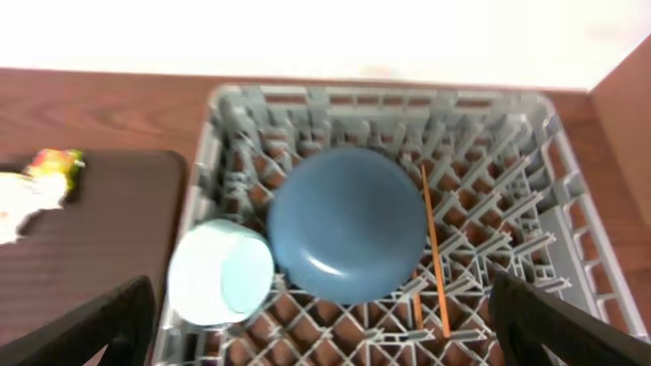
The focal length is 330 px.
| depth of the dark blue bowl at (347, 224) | 373 millimetres |
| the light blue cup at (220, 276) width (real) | 112 millimetres |
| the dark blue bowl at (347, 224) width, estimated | 179 millimetres |
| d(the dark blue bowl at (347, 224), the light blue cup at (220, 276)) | 145 millimetres |
